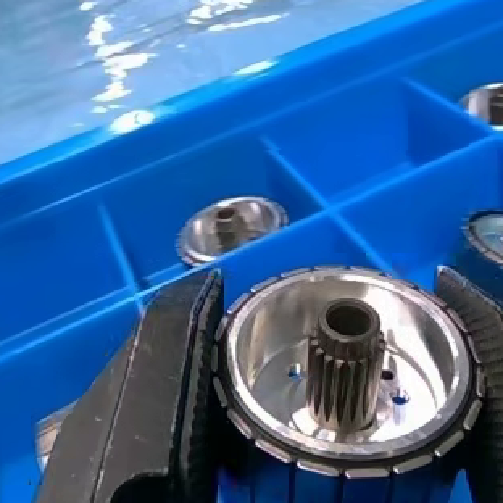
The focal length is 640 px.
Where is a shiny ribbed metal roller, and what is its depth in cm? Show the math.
Position in the image: (344, 389)
Opposite edges: (226, 413), (479, 413)
Size in pixels = 479 − 226 = 253 px
Actual size ≈ 3.0 cm
Depth = focal length × actual size ÷ size in pixels = 640 × 3.0 ÷ 253 = 7.6 cm
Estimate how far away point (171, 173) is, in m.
0.201
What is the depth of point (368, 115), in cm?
21.7
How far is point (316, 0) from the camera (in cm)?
40.9
